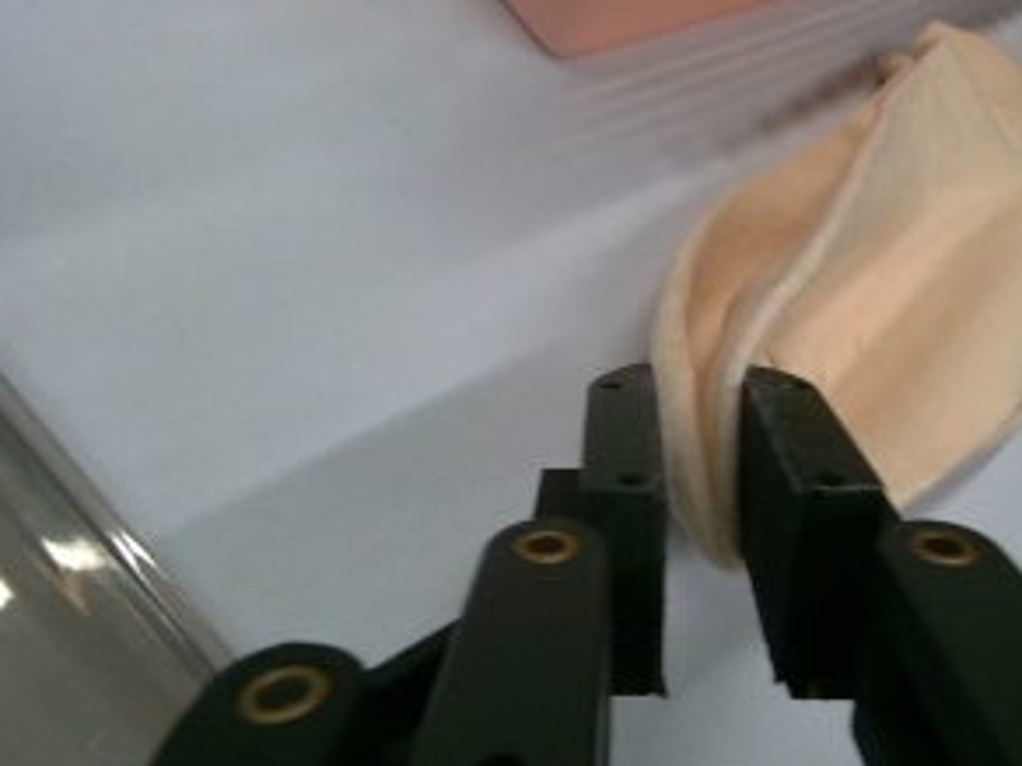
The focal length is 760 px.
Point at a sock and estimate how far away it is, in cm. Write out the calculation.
Location: (908, 316)
Edge pixels: (780, 157), (1009, 435)
Apparent size = √((1009 - 780)² + (435 - 157)²) = 360 px
True size ≈ 7.6 cm
Depth = focal length · true size / apparent size = 760 · 7.6 / 360 = 16.0 cm
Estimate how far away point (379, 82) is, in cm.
13.6
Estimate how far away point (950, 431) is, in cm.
14.7
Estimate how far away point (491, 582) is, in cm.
6.6
